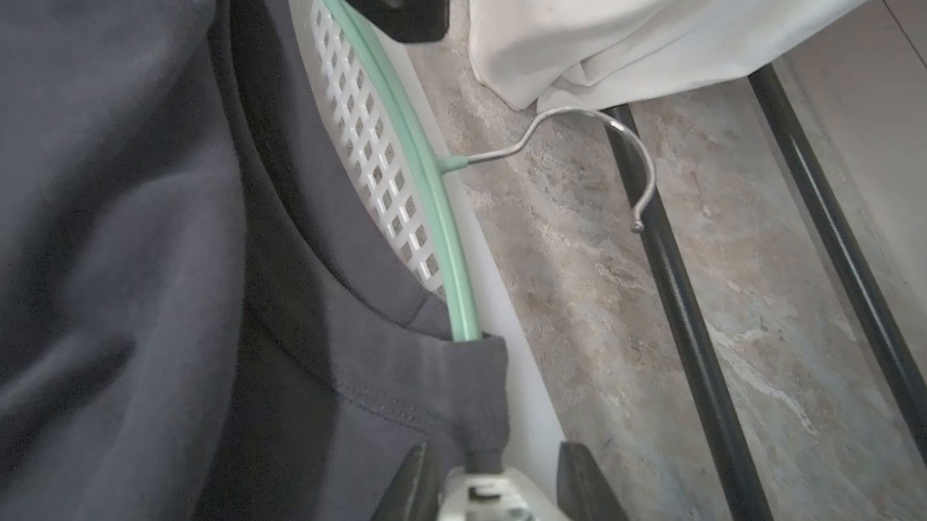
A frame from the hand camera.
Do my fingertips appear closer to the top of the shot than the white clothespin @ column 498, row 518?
Yes.

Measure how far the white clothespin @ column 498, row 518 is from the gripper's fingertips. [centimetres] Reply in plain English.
My estimate: 2.1 cm.

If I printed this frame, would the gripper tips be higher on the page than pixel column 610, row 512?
Yes.

